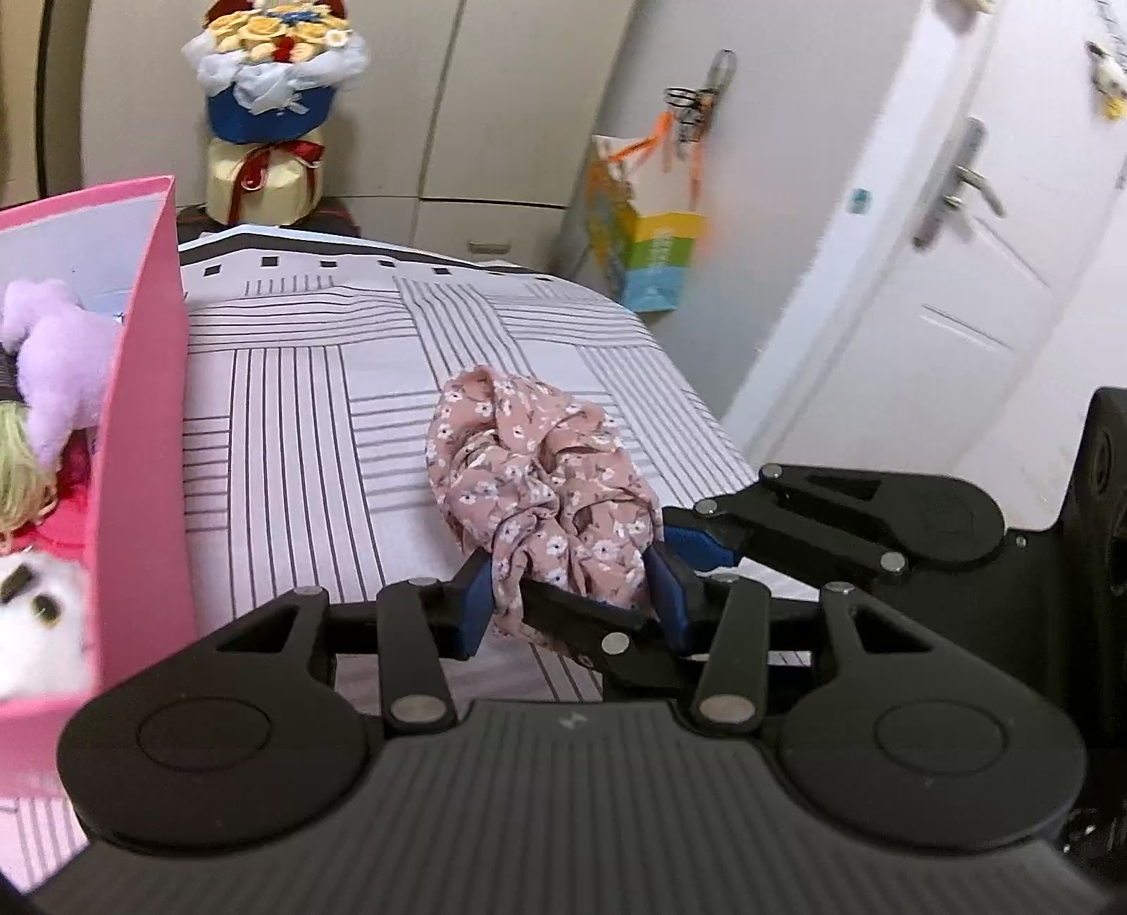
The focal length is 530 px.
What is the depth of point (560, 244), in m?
1.184
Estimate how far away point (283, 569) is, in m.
0.206
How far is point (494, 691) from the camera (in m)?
0.198
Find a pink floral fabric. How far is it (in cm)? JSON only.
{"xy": [534, 478], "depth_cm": 15.2}
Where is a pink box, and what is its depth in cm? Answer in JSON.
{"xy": [134, 551], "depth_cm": 10.8}
